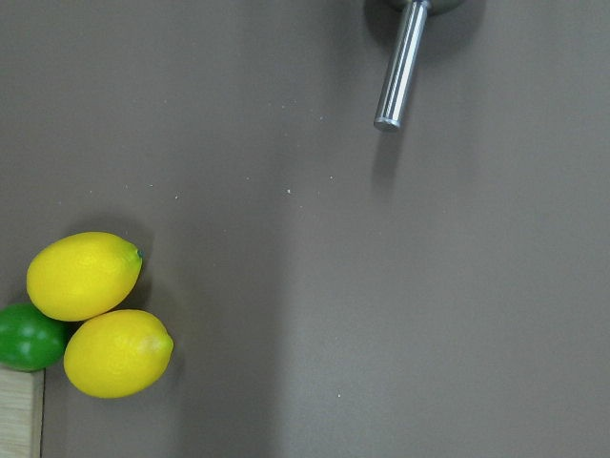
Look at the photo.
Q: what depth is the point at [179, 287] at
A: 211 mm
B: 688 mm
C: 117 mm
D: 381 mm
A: D
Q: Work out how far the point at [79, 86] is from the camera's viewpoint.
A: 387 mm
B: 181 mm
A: A
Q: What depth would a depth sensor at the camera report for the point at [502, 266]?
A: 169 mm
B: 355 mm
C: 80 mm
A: B
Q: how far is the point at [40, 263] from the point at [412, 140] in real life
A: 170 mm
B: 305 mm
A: B
